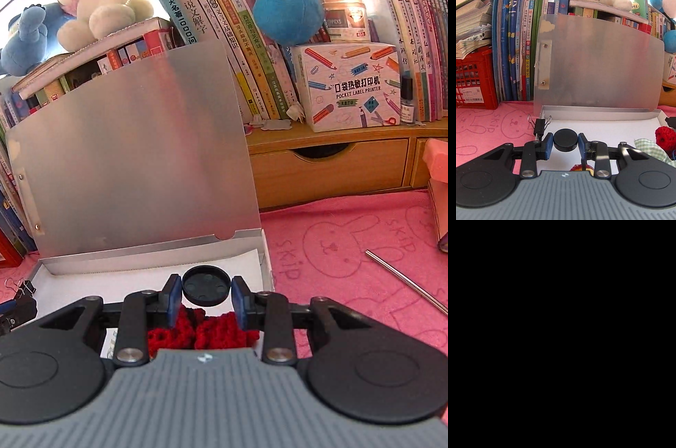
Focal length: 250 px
By my estimate, the black round cap at (x=206, y=285) is 0.125 m from the camera.
Point (x=165, y=167) lies at roughly 0.249 m from the camera.
The black round cap at (x=206, y=285) lies at a distance from point (x=197, y=345) of about 0.052 m.
Depth comparison of point (x=420, y=298) and point (x=383, y=233): the farther is point (x=383, y=233).
